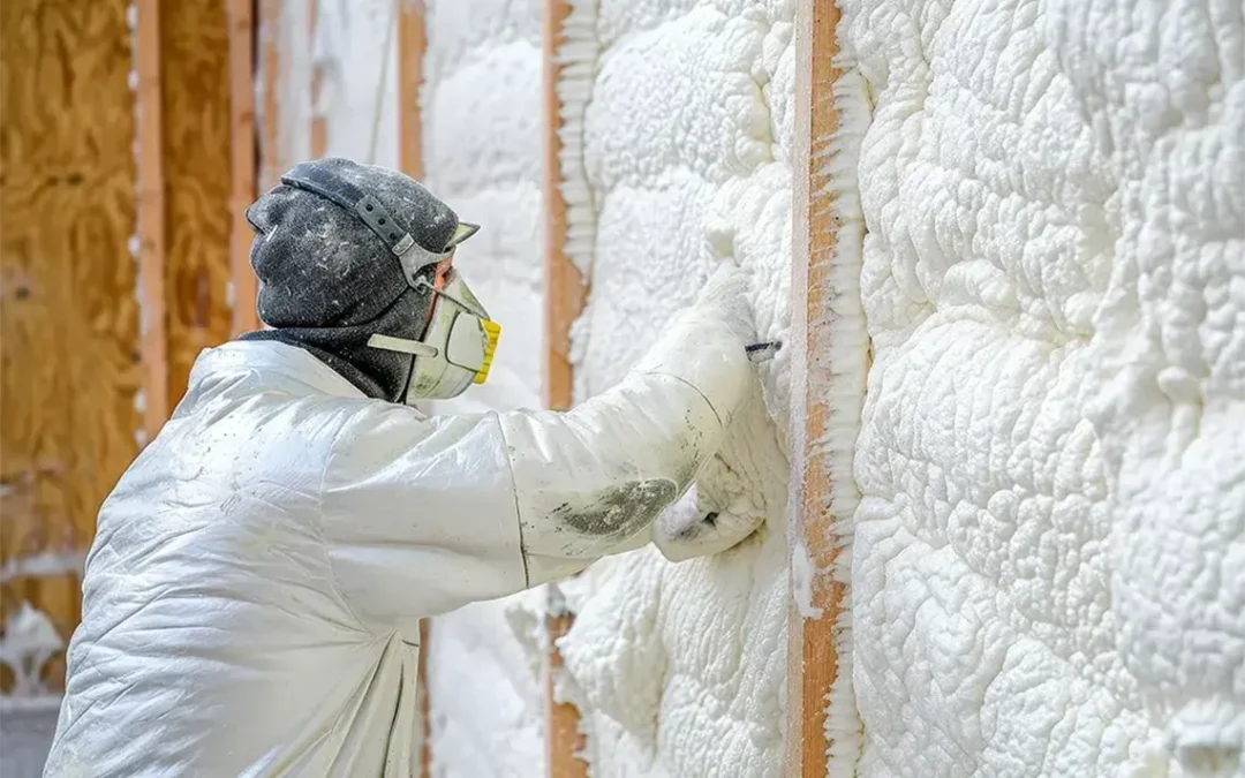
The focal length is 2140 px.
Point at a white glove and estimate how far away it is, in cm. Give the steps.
Position in the image: (729, 491)
Opposite edges: (678, 560), (774, 427)
Size in pixels = sqrt((774 - 678)**2 + (560 - 427)**2) = 164 px
True size ~ 17.0 cm
Depth = focal length * true size / size in pixels = 2140 * 17.0 / 164 = 221.8 cm
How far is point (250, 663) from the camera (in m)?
2.019
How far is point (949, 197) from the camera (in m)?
1.794
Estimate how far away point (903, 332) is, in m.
1.920
